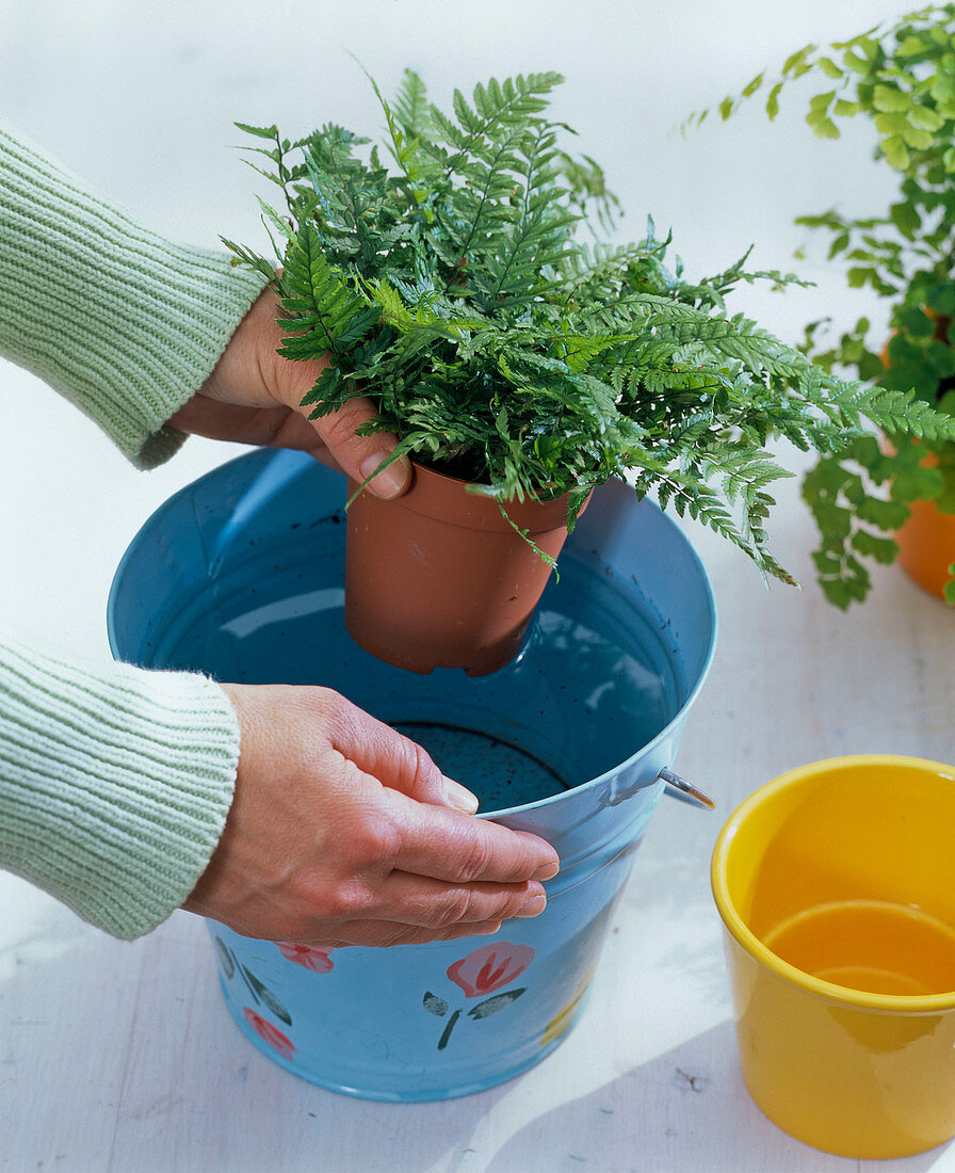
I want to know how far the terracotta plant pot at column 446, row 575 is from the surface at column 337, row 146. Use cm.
19.4
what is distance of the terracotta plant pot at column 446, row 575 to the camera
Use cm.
84.5
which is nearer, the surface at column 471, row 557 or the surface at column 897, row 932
surface at column 471, row 557
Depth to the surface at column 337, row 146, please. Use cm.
83.9
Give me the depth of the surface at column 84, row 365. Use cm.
86.9
